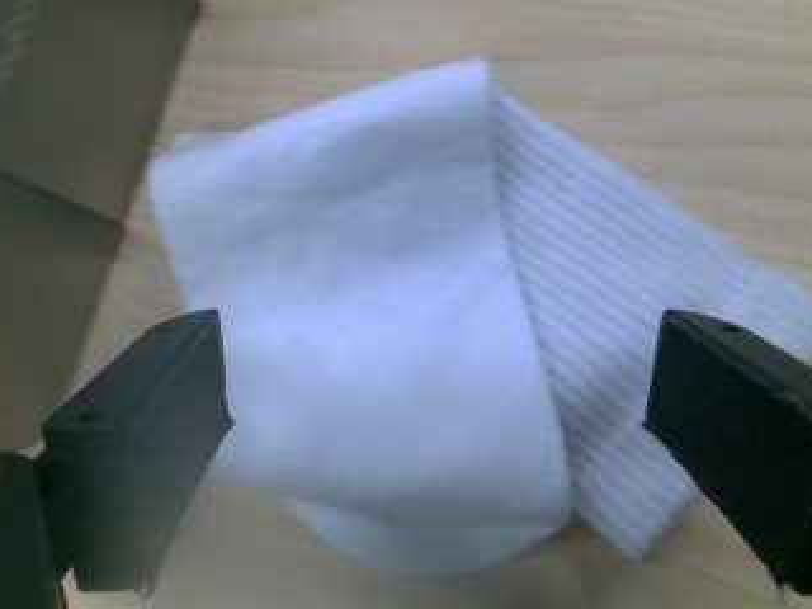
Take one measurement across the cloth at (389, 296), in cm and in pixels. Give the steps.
Physical size ≈ 14.4 cm
Edge pixels: (175, 146), (684, 503)
Size in pixels = sqrt((684 - 175)^2 + (503 - 146)^2) = 622 px
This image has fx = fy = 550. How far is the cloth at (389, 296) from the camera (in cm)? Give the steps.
Depth = focal length * physical size / size in pixels = 550 * 14.4 / 622 = 12.7 cm
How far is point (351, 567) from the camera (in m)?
0.135
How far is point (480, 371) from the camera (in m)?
0.127
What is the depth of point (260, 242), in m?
0.133
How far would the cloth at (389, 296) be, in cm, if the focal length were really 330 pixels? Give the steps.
Depth = focal length * physical size / size in pixels = 330 * 14.4 / 622 = 7.6 cm
